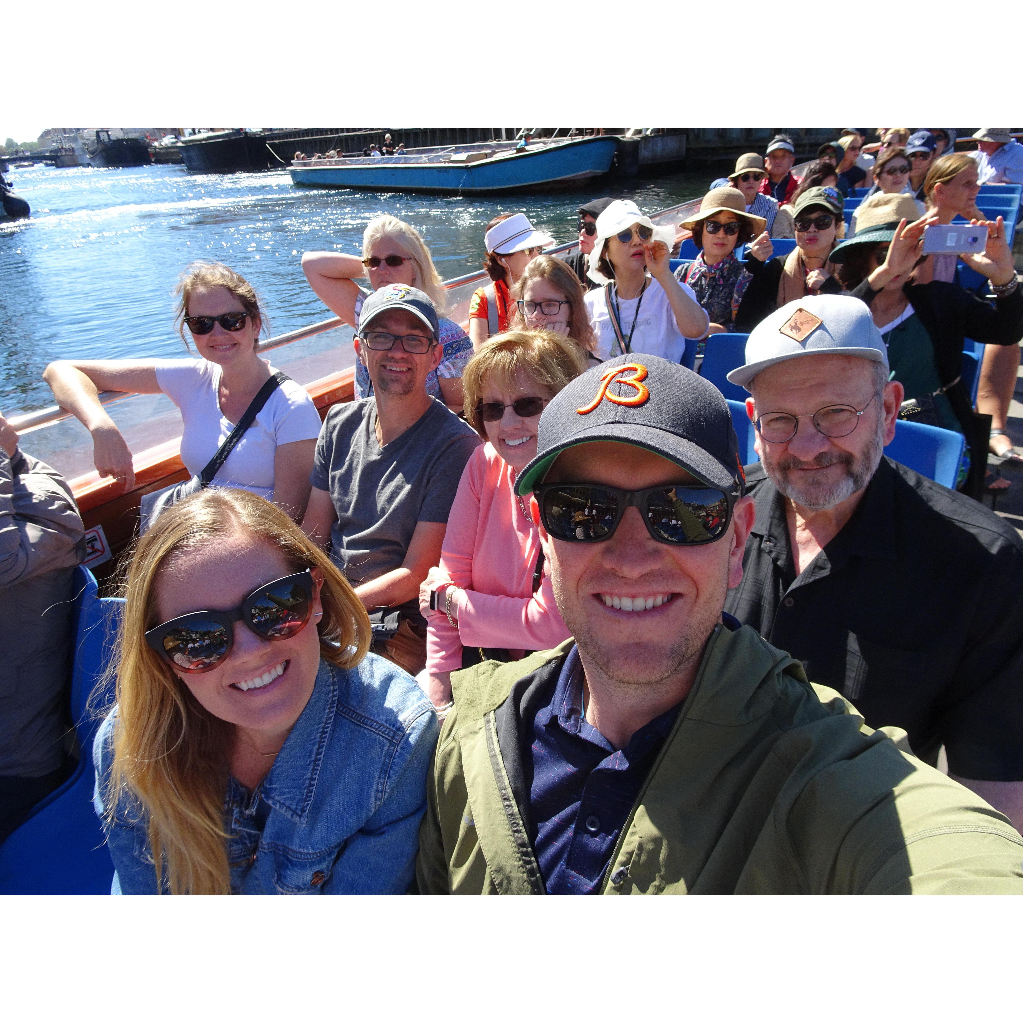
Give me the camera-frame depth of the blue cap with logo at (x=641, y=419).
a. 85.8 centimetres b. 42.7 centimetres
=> a
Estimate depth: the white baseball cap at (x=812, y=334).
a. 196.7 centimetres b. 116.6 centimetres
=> b
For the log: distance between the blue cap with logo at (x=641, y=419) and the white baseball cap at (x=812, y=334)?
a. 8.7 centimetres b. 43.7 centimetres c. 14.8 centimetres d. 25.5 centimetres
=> b
